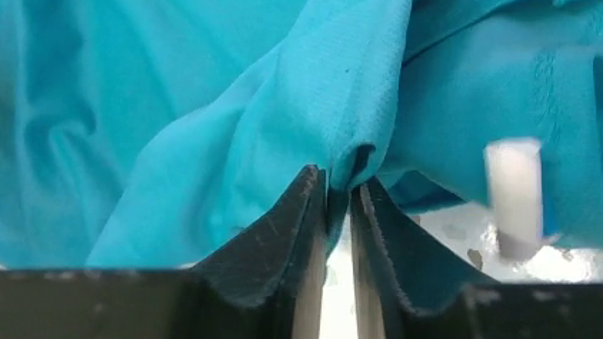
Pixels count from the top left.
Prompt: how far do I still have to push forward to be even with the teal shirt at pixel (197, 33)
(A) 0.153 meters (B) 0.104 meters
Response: (A) 0.153 meters

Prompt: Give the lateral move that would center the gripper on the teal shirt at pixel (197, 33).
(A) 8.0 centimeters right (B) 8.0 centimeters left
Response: (B) 8.0 centimeters left

